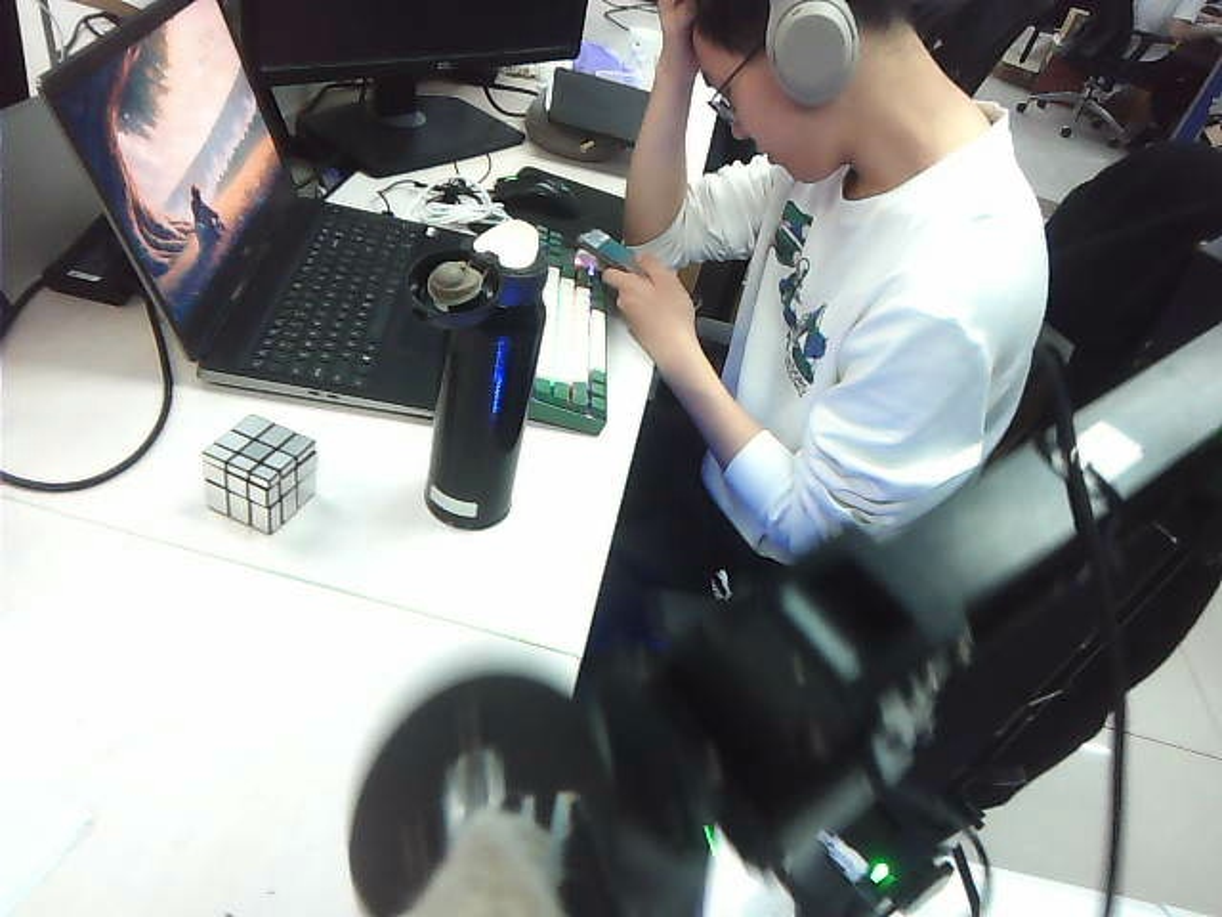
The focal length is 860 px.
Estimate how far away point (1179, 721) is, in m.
1.95
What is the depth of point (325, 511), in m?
0.71
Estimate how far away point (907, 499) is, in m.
0.87
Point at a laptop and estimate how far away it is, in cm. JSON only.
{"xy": [270, 230], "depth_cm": 97.4}
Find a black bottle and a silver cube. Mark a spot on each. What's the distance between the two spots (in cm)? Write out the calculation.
Black bottle: pixel (482, 392), depth ≈ 65.0 cm
Silver cube: pixel (258, 472), depth ≈ 64.1 cm
Offset across the image ≈ 17.3 cm
Depth offset = 65.0 - 64.1 = 0.9 cm
Straight-line distance = sqrt(offset across the image^2 + depth offset^2) = sqrt(17.3^2 + 0.9^2) = 17.3 cm
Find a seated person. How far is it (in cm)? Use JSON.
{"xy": [860, 325], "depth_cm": 84.3}
